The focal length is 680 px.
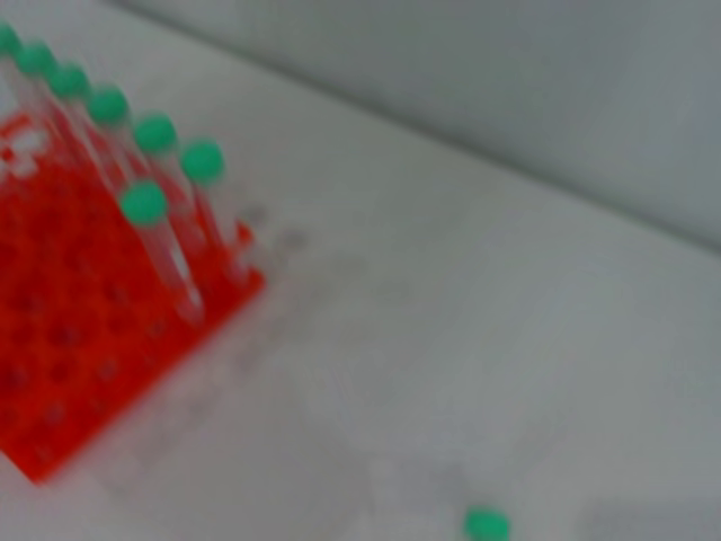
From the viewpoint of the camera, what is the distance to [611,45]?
0.376 meters

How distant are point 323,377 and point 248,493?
76 mm

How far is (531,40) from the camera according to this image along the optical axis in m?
0.399

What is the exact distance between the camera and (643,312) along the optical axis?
1.376 ft

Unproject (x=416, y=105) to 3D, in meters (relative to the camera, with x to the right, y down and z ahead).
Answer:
(0.035, -0.120, 0.490)

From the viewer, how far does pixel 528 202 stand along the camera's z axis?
0.472 meters

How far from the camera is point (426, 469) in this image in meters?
0.368

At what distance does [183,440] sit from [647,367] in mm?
268

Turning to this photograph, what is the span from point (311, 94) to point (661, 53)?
0.851 feet

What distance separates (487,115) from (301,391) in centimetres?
22.2

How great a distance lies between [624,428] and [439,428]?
10.1 cm

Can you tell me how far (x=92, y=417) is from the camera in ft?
1.249

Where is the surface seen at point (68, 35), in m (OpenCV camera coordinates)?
(-0.256, -0.202, 0.589)

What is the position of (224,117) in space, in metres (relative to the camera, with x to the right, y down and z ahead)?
(-0.110, -0.118, 0.525)

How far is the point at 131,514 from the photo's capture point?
36.0 cm

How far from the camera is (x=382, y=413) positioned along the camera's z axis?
38.6 cm

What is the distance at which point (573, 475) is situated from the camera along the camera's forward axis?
36.4 cm

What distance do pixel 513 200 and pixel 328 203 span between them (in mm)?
128
